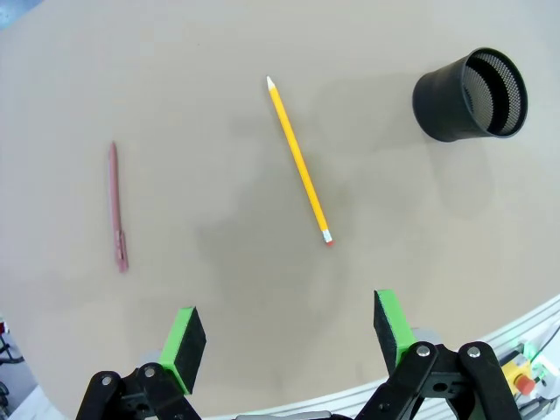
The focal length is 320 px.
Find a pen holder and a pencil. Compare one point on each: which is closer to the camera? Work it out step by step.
Pen holder: at (472, 94), depth: about 27.8 cm
Pencil: at (298, 160), depth: about 31.3 cm
Comparison: 27.8 < 31.3
Closer to the camera: pen holder
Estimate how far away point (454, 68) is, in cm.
22.7
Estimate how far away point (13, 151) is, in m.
0.30
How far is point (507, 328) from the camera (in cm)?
51.9
